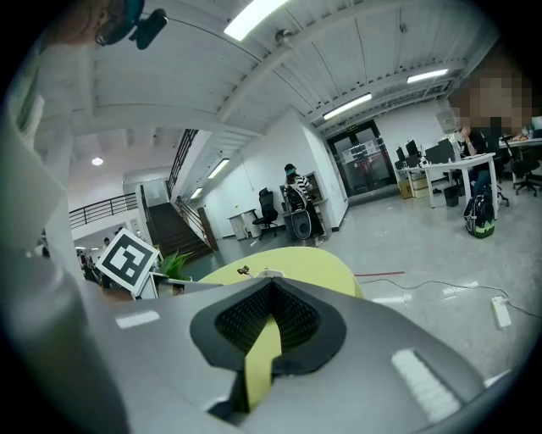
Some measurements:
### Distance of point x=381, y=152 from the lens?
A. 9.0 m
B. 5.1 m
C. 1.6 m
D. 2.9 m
D. 2.9 m

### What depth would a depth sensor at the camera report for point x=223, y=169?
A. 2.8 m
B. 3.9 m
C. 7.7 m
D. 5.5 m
B. 3.9 m

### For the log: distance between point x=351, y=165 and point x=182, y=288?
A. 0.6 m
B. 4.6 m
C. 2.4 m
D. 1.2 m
B. 4.6 m

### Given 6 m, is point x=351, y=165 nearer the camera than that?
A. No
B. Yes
B. Yes

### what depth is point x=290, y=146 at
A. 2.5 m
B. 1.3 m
A. 2.5 m

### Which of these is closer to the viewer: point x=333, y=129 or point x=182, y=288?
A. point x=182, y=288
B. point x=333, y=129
A. point x=182, y=288

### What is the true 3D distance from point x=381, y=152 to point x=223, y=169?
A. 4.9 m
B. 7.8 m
A. 4.9 m

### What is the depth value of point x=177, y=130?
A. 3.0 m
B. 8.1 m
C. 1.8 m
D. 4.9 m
A. 3.0 m

